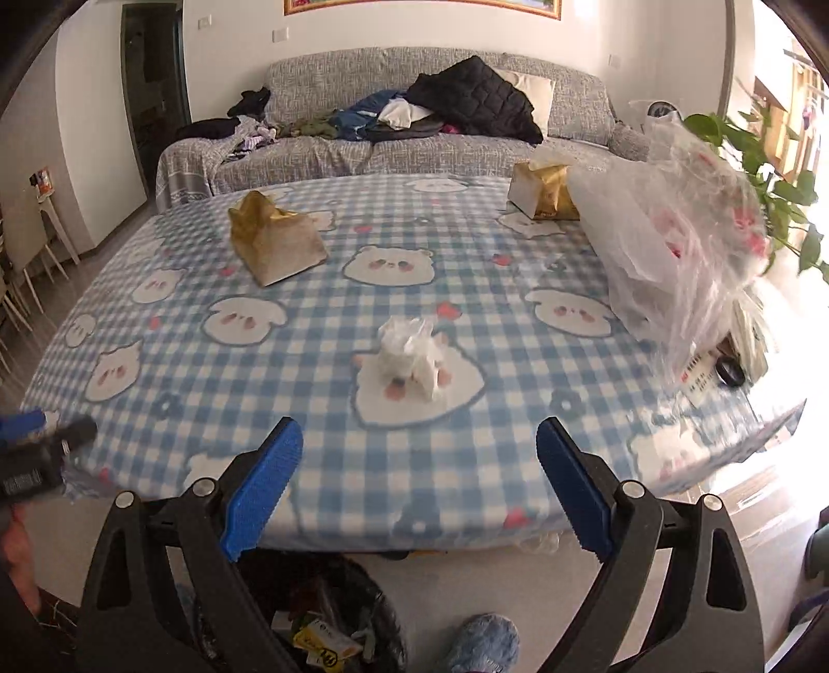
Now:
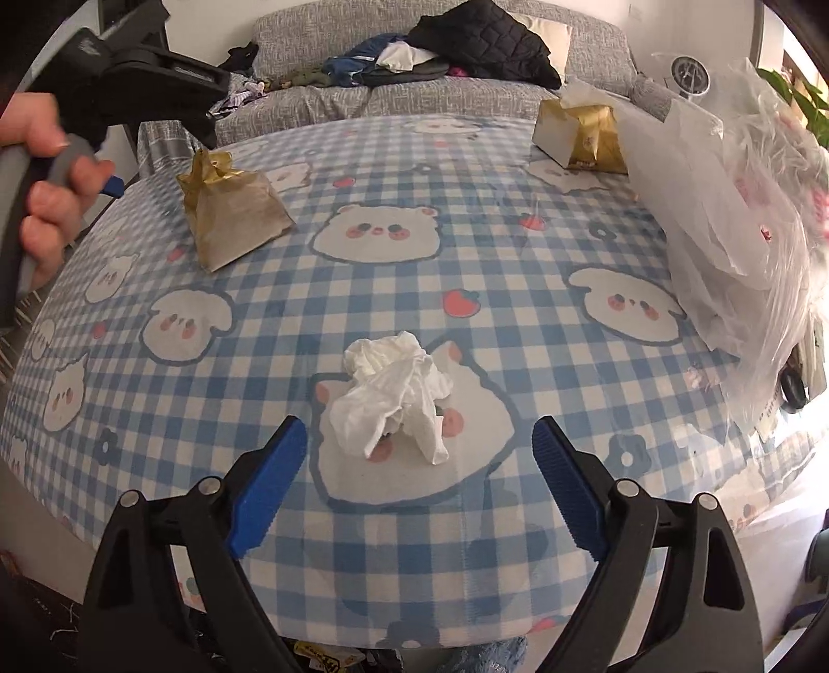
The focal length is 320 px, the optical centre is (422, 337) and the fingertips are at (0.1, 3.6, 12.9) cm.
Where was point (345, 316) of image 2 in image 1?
[372, 317]
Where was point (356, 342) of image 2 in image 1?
[385, 323]
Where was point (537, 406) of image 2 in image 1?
[500, 370]
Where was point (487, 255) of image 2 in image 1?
[468, 282]
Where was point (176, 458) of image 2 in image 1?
[241, 408]
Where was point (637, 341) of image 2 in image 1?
[574, 335]
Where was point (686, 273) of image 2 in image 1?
[616, 288]
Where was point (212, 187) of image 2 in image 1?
[273, 222]
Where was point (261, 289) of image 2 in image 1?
[308, 299]
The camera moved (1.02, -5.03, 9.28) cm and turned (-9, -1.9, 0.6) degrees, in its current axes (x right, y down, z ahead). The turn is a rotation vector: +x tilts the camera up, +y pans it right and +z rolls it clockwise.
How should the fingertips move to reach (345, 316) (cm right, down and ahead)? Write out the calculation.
In image 1: (372, 317)
Lens distortion: small
Corrected for the turn = (372, 317) rotated by (9, 1.9, -0.6) degrees = (381, 266)
Disparity in y = 266 - 316 = -50 px
Pixels from centre = 266 - 337 = -71 px
Depth = (focal length * move down - pixels from centre * move ahead) / disparity = (320 * (-5.03) - (-71) * 9.28) / (-50) = (-1609.6 - (-658.88)) / (-50) = -950.72 / (-50) = 19.0 cm
Right of the camera = (x - centre x) * depth / focal length = (345 - 422) * 19.0 / 320 = -4.6 cm
Down from the camera = (y - centre y) * depth / focal length = (316 - 337) * 19.0 / 320 = -1.2 cm
From the fingertips = (right, down, depth) - fingertips = (-4.6, -1.2, 19.0) - (0.1, 3.6, 12.9) = (-4.7, -4.8, 6.1) cm
Between the fingers? no
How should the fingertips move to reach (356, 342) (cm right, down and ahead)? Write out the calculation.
In image 1: (385, 323)
Lens distortion: small
Corrected for the turn = (385, 323) rotated by (9, 1.9, -0.6) degrees = (395, 272)
Disparity in y = 272 - 342 = -70 px
Pixels from centre = 272 - 337 = -65 px
Depth = (focal length * move down - pixels from centre * move ahead) / disparity = (320 * (-5.03) - (-65) * 9.28) / (-70) = (-1609.6 - (-603.2)) / (-70) = -1006.4 / (-70) = 14.4 cm
Right of the camera = (x - centre x) * depth / focal length = (356 - 422) * 14.4 / 320 = -3.0 cm
Down from the camera = (y - centre y) * depth / focal length = (342 - 337) * 14.4 / 320 = 0.2 cm
From the fingertips = (right, down, depth) - fingertips = (-3.0, 0.2, 14.4) - (0.1, 3.6, 12.9) = (-3.1, -3.4, 1.5) cm
Between the fingers? no
